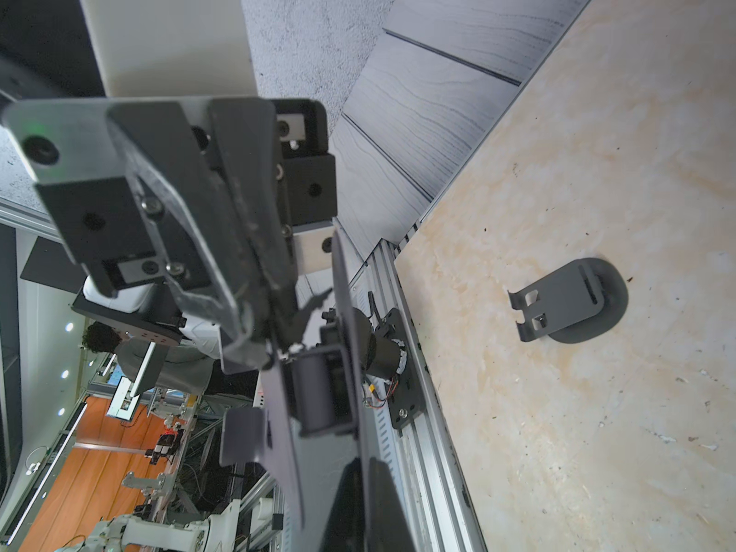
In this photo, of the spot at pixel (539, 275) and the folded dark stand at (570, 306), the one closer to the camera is the folded dark stand at (570, 306).
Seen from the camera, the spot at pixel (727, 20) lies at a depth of 290 mm.
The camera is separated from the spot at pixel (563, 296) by 305 mm.
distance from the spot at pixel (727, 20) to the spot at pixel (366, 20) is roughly 406 mm
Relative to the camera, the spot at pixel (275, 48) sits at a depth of 494 mm.
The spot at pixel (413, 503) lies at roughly 385 mm from the camera.
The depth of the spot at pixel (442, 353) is 435 mm.
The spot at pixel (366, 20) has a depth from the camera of 488 mm.
